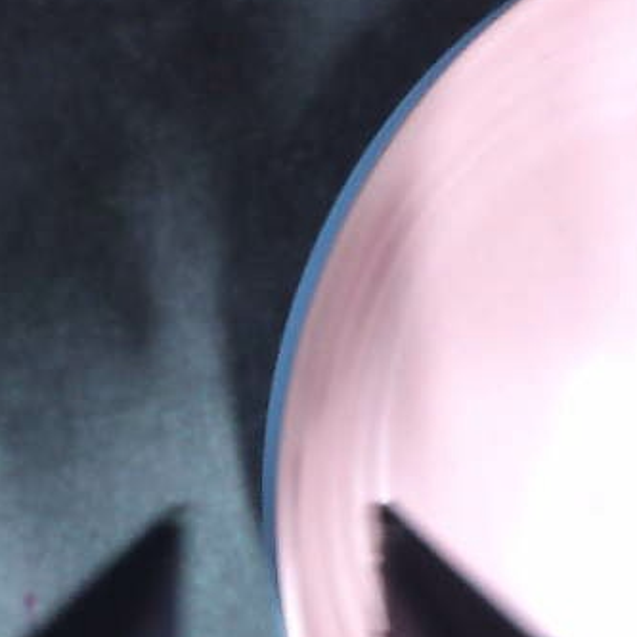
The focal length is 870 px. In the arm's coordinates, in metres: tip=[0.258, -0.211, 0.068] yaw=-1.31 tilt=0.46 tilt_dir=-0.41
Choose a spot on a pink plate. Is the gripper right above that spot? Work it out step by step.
Pink plate: pixel (584, 337)
Going straight down, the gripper lands at: (220, 480)
Gap right in the image ≈ 0.075 m
Gap up in the image ≈ 0.026 m
Image right, in the arm's axes = (cos(yaw), sin(yaw)) = (cos(-1.31), sin(-1.31)) = (0.258, -0.966)
Image up, in the arm's axes = (-sin(yaw), cos(yaw)) = (0.966, 0.258)
Move = gap right · image right + gap up · image up = 0.075 · (0.258, -0.966) + 0.026 · (0.966, 0.258) = (0.044, -0.066) m
New position = tip + move = (0.258, -0.211) + (0.044, -0.066) = (0.302, -0.277) m
Length of the move = √(0.044² + (-0.066)²) = 0.079 m
Lined up (within 0.02 m)? 0.079 ≥ 0.02, so no
